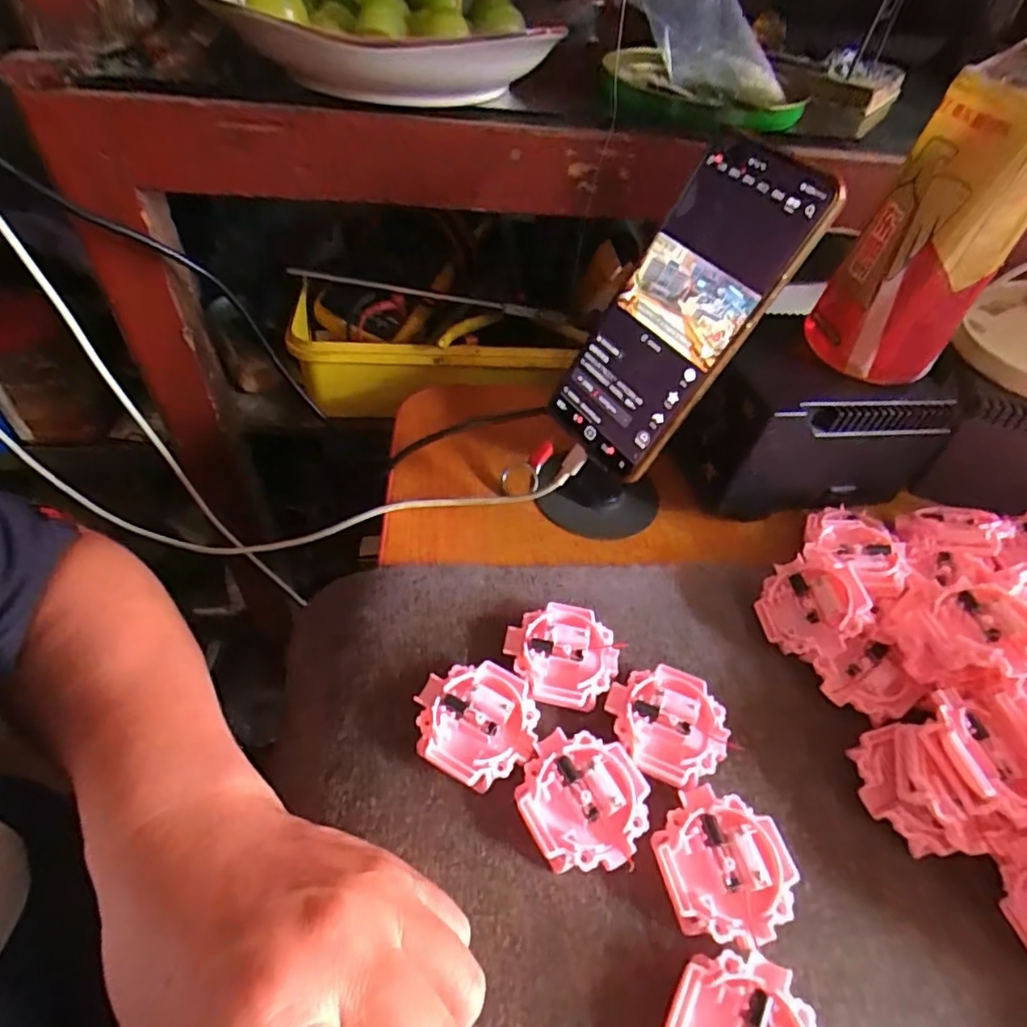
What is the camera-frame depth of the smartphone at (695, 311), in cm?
31.2
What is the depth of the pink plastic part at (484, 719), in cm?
27.2
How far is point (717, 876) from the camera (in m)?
0.236
